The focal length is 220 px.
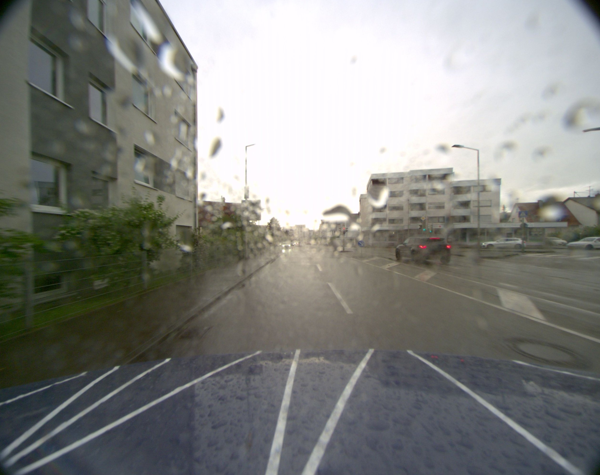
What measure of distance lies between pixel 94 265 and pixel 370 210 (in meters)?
49.9

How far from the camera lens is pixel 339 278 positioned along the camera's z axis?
8981mm

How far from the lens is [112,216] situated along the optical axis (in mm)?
6028

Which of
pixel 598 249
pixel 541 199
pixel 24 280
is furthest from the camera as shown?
pixel 541 199

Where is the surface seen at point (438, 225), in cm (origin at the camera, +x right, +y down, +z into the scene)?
(2437, -204, 3821)

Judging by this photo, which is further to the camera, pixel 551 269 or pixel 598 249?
pixel 598 249

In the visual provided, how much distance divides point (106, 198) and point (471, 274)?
1447 centimetres

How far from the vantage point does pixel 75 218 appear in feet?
17.0

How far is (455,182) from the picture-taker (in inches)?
1618

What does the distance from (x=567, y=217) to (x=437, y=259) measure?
2610 inches

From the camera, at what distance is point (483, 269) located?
1107 cm

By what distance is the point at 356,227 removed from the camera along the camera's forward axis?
73156mm

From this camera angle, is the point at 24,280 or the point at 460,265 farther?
the point at 460,265

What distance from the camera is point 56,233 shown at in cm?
466

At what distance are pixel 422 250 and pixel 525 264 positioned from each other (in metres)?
7.20

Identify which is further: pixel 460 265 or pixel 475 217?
pixel 475 217

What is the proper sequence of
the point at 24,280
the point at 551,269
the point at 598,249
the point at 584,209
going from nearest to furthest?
1. the point at 24,280
2. the point at 551,269
3. the point at 598,249
4. the point at 584,209

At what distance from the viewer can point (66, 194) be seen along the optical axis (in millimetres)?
5787

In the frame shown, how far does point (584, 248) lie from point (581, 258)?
536 inches

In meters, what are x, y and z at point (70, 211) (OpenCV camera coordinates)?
(-6.20, -0.70, 5.84)

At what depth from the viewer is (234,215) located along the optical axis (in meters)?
33.3

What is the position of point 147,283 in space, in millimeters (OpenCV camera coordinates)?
(-4531, 1377, 6395)

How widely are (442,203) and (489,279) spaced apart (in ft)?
134
